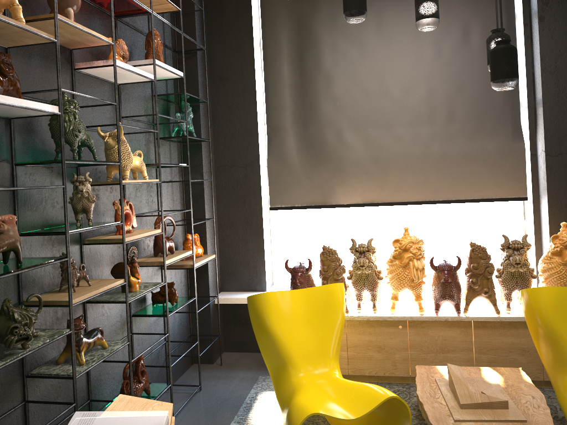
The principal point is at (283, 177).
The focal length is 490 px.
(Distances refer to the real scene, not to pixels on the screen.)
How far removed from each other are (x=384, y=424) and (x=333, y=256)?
1240mm

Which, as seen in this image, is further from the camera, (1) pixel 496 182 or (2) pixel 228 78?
(2) pixel 228 78

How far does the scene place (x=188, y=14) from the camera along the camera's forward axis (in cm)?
428

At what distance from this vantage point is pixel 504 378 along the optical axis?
2.97 meters

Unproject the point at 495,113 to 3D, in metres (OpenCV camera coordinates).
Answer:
(1.76, -0.53, 4.07)

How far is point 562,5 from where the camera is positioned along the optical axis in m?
3.76

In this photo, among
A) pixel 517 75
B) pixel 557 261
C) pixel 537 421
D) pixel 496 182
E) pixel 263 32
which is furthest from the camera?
pixel 263 32

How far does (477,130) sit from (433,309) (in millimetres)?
1515

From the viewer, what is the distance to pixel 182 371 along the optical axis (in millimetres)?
4066

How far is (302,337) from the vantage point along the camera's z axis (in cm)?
304

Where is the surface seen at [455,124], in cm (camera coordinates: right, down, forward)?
(145, -44, 413)

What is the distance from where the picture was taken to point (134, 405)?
2.21 metres

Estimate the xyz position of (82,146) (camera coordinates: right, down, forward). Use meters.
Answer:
(-1.07, -0.16, 2.60)

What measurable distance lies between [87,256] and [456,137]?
9.86 feet

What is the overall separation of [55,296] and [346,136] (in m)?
2.71

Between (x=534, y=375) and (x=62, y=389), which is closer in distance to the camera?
(x=62, y=389)

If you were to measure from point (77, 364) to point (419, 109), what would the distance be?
3185mm

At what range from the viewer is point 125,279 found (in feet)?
9.03

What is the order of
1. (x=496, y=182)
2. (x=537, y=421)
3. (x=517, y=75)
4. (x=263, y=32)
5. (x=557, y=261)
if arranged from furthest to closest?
(x=263, y=32)
(x=496, y=182)
(x=557, y=261)
(x=537, y=421)
(x=517, y=75)

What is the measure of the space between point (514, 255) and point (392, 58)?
1.89 m

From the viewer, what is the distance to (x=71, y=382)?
266cm

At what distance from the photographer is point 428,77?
164 inches

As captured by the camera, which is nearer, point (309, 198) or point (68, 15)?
point (68, 15)
